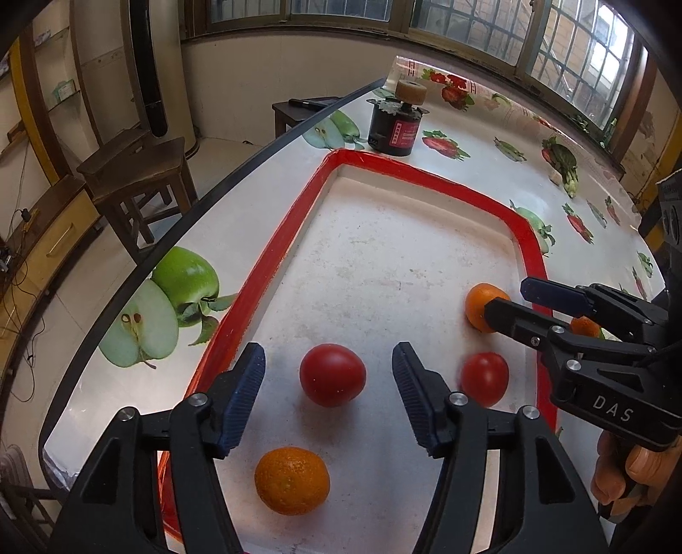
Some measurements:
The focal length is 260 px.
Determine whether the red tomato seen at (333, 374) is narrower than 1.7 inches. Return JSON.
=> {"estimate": true}
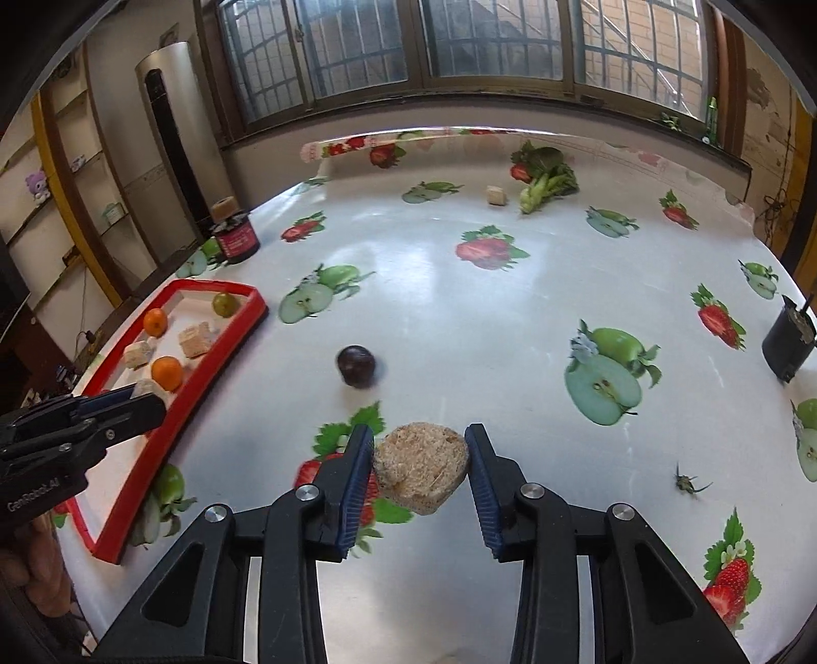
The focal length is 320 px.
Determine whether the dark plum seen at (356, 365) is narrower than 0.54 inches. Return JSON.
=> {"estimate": false}
